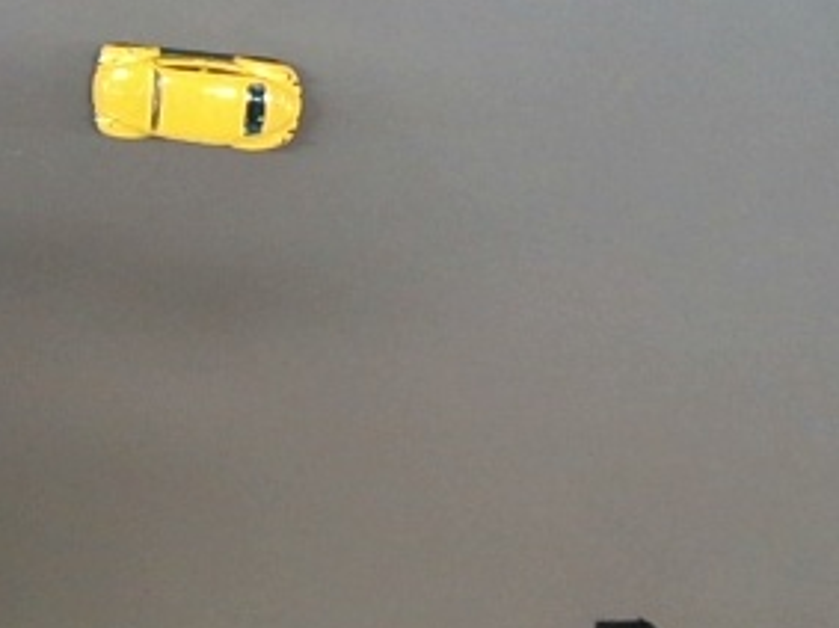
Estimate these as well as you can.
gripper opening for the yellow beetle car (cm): 5
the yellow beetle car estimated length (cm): 10
